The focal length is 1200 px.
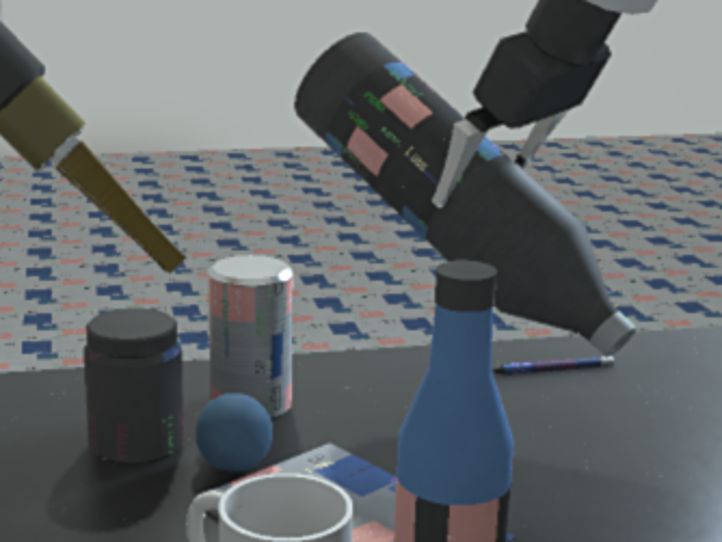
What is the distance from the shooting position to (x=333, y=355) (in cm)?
109.0

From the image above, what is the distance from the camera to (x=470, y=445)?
60.5 cm

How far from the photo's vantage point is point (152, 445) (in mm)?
872

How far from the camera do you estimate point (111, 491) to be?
0.841m

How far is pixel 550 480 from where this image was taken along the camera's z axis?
0.880 m

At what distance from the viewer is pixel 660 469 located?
0.902 m

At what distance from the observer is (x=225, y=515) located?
650 mm
